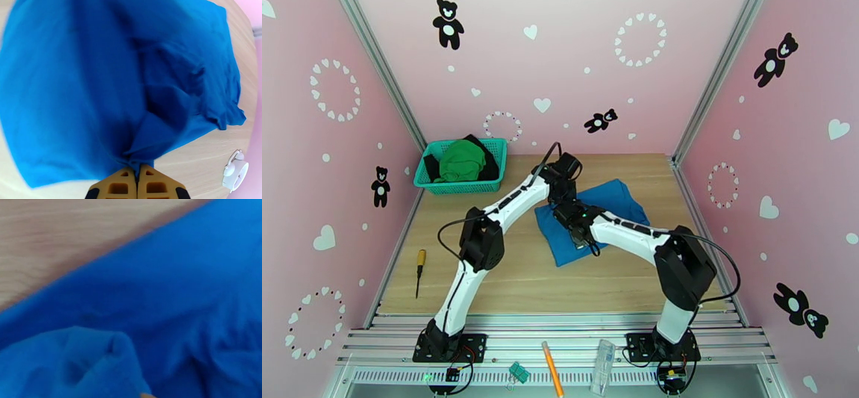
Which one is closer to the lens, the surface at (x=166, y=380) or the surface at (x=34, y=339), in this image?
Closer: the surface at (x=34, y=339)
Say the depth of the blue shirt @ (x=221, y=289). (in cm)
About 21 centimetres from the camera.
How far away does the surface at (x=55, y=254) sit from the point where this was shot? (in cm)
I'd say 18 centimetres.
In the actual world, the blue shirt @ (x=221, y=289) is how far from the surface at (x=132, y=265)? (in cm)
Close to 8 centimetres.
Say the depth of the surface at (x=9, y=324). (in cm)
About 17 centimetres from the camera.
Along the viewing direction, how far away is the surface at (x=214, y=311)? (in cm)
The depth is 21 centimetres.
